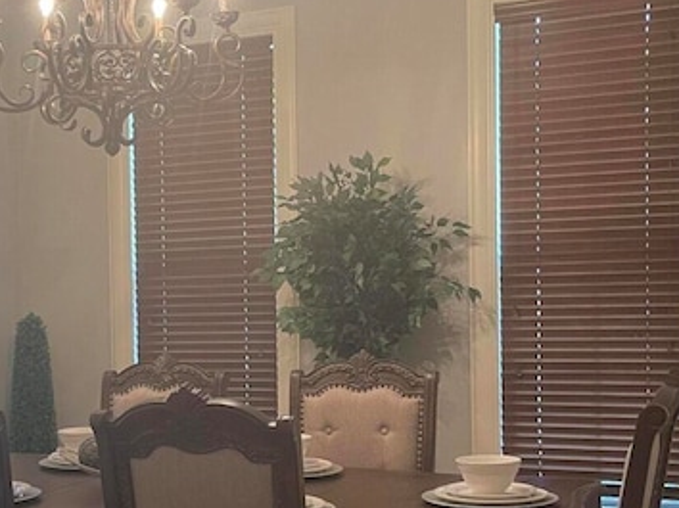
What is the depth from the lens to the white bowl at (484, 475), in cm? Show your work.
Edge pixels: (456, 465), (520, 465)
Physical size parallel to the image plane ≈ 16.0 cm
Size in the image = 520 - 456 = 64 px
Focal length ≈ 1210 px
Distance = focal length · physical size / size in the image = 1210 · 16.0 / 64 = 302.5 cm
